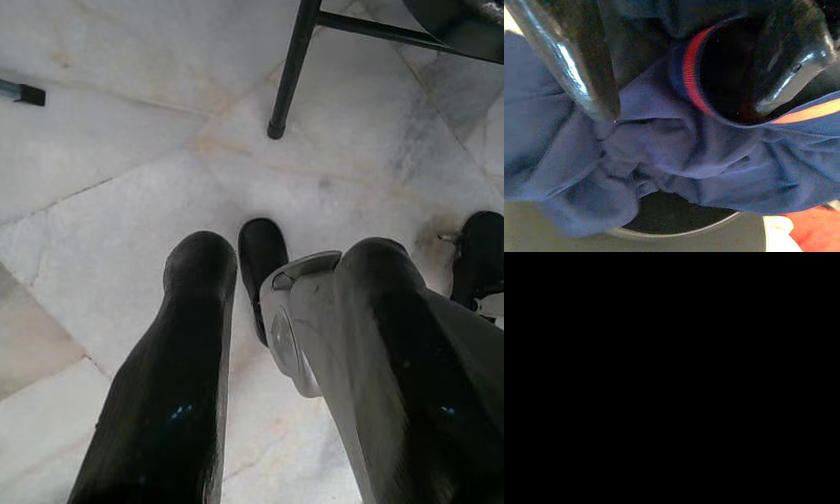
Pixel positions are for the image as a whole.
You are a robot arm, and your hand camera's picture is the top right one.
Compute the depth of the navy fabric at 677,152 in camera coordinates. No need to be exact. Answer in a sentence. Relative to the camera, the navy fabric at 677,152 sits at a depth of 16 cm.
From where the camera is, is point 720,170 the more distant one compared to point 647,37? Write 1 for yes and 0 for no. 1
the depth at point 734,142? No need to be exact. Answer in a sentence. Point 734,142 has a depth from the camera of 15 cm.
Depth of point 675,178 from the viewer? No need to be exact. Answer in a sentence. The distance from the camera to point 675,178 is 24 cm.
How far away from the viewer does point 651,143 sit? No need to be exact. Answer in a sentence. Measured from the camera, point 651,143 is 16 cm away.
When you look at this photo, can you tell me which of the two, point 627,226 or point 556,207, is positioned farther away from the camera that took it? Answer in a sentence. Of point 627,226 and point 556,207, the more remote from the camera is point 627,226.
